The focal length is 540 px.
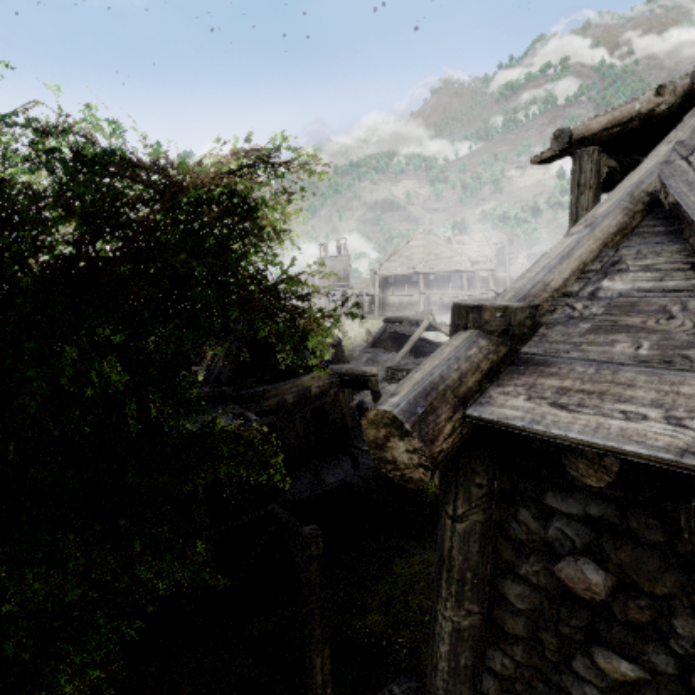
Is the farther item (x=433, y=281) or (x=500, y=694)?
(x=433, y=281)

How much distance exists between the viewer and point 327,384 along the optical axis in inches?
798

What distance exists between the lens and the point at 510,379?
3157 mm

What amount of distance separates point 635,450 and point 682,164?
9.18ft

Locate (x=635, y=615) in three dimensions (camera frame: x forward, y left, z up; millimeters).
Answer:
(3057, -1556, -1455)

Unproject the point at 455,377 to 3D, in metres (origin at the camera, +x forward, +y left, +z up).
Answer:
(3.26, -0.63, -0.18)

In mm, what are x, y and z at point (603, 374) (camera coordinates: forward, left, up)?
(2876, -1307, -138)

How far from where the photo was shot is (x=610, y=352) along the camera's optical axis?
9.85ft

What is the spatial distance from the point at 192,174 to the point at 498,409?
4.13 m

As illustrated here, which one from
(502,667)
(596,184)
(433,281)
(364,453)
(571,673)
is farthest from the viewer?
(433,281)

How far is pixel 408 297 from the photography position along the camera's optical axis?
5772 cm

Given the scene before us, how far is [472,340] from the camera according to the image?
3441mm

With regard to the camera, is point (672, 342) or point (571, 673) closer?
point (672, 342)

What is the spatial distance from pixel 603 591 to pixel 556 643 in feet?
1.99

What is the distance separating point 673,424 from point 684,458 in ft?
0.67

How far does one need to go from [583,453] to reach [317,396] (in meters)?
17.5

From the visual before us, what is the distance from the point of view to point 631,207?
4318 millimetres

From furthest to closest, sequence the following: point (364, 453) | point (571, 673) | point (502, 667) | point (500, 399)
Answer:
point (364, 453), point (502, 667), point (571, 673), point (500, 399)

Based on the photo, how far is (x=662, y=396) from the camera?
259 centimetres

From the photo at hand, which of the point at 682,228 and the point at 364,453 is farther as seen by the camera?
the point at 364,453

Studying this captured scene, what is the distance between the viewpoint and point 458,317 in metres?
3.60

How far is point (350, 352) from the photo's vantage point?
178 feet

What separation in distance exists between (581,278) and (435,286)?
5190 centimetres
